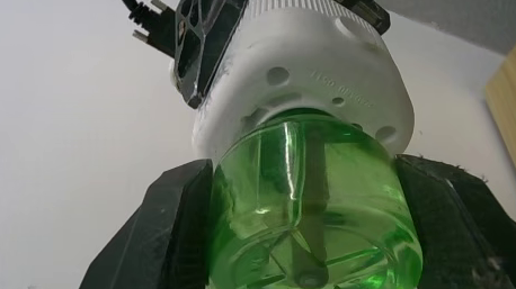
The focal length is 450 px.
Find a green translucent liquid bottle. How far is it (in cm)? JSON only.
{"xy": [316, 252], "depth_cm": 8.2}
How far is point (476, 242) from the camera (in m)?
0.065
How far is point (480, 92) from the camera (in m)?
0.615
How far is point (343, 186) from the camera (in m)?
0.080
